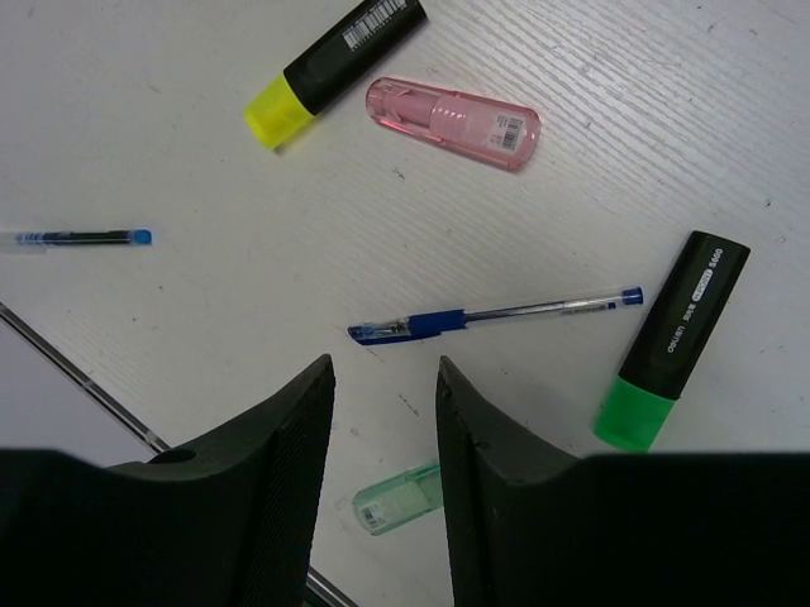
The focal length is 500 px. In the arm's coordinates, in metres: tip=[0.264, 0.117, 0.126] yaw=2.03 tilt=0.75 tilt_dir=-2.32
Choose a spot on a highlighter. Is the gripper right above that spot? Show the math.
Highlighter: pixel (336, 62)
Going straight down, the gripper lands at: (464, 302)
Gap right in the picture ~ -0.063 m
Gap up in the picture ~ 0.117 m
Picture right, in the arm's axes = (cos(yaw), sin(yaw)) = (cos(2.03), sin(2.03)) = (-0.443, 0.896)
Picture up, in the arm's axes = (-sin(yaw), cos(yaw)) = (-0.896, -0.443)
Move = gap right * picture right + gap up * picture up = -0.063 * (-0.443, 0.896) + 0.117 * (-0.896, -0.443) = (-0.077, -0.108) m
New position = tip + move = (0.264, 0.117) + (-0.077, -0.108) = (0.187, 0.009) m
Length of the move = sqrt((-0.077)**2 + (-0.108)**2) = 0.133 m
Lined up (within 0.02 m)? 0.133 >= 0.02, so no
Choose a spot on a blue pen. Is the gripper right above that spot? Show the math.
Blue pen: pixel (414, 328)
Going straight down, the gripper lands at: (464, 302)
Gap right in the picture ~ -0.025 m
Gap up in the picture ~ -0.014 m
Picture right, in the arm's axes = (cos(yaw), sin(yaw)) = (cos(2.03), sin(2.03)) = (-0.443, 0.896)
Picture up, in the arm's axes = (-sin(yaw), cos(yaw)) = (-0.896, -0.443)
Move = gap right * picture right + gap up * picture up = -0.025 * (-0.443, 0.896) + (-0.014) * (-0.896, -0.443) = (0.024, -0.016) m
New position = tip + move = (0.264, 0.117) + (0.024, -0.016) = (0.288, 0.101) m
Length of the move = sqrt(0.024**2 + (-0.016)**2) = 0.029 m
Lined up (within 0.02 m)? 0.029 >= 0.02, so no
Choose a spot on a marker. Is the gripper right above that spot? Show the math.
Marker: pixel (119, 237)
Going straight down, the gripper lands at: (464, 302)
Gap right in the picture ~ -0.224 m
Gap up in the picture ~ 0.029 m
Picture right, in the arm's axes = (cos(yaw), sin(yaw)) = (cos(2.03), sin(2.03)) = (-0.443, 0.896)
Picture up, in the arm's axes = (-sin(yaw), cos(yaw)) = (-0.896, -0.443)
Move = gap right * picture right + gap up * picture up = -0.224 * (-0.443, 0.896) + 0.029 * (-0.896, -0.443) = (0.073, -0.214) m
New position = tip + move = (0.264, 0.117) + (0.073, -0.214) = (0.337, -0.097) m
Length of the move = sqrt(0.073**2 + (-0.214)**2) = 0.226 m
Lined up (within 0.02 m)? 0.226 >= 0.02, so no
